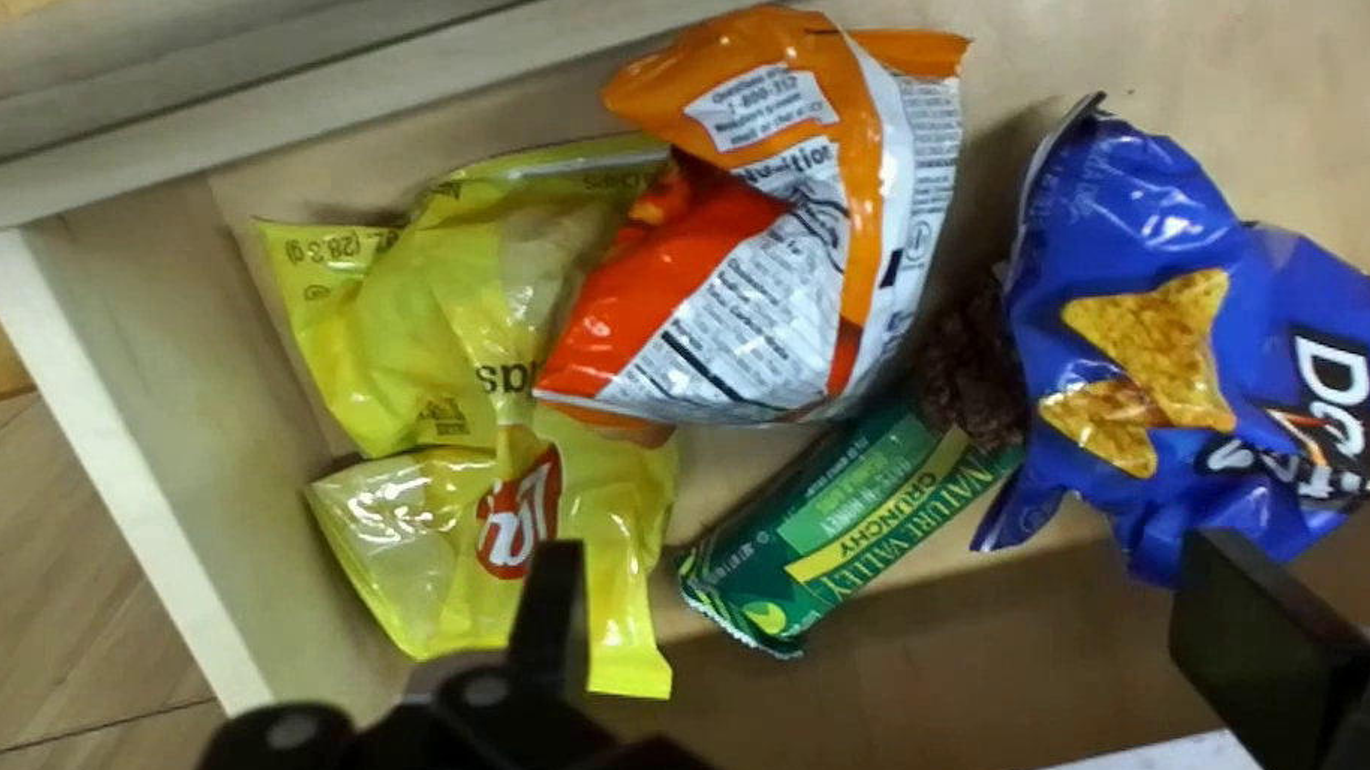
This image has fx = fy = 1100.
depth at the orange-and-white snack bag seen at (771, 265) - 23.1 cm
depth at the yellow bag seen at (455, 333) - 26.8 cm
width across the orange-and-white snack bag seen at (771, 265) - 6.6 cm
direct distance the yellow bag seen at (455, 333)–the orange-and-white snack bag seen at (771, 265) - 8.3 cm
